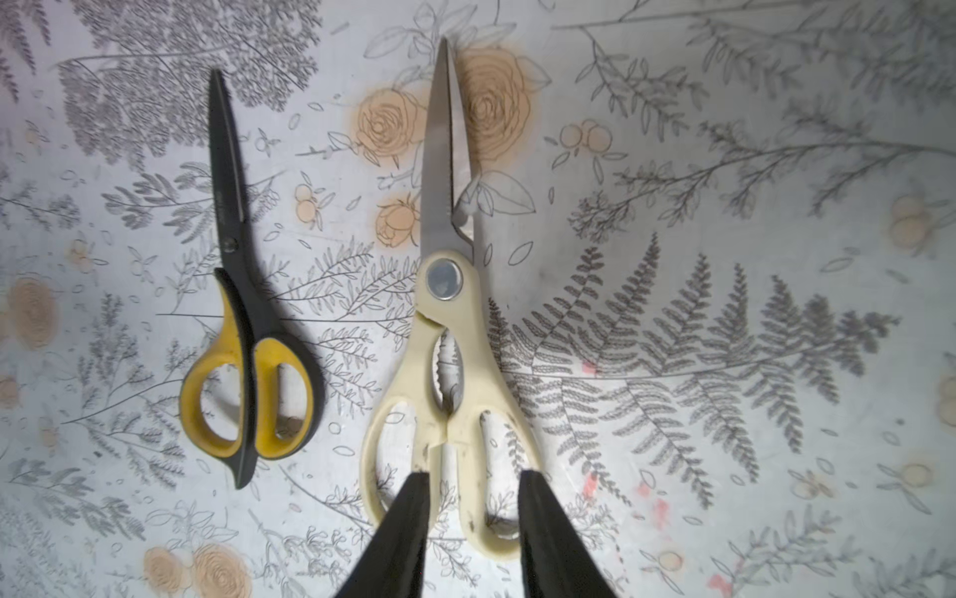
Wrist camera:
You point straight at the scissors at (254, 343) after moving 4 in left and 0 in up.
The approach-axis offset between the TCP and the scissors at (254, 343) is 3 in.
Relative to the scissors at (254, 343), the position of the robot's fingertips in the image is lower.
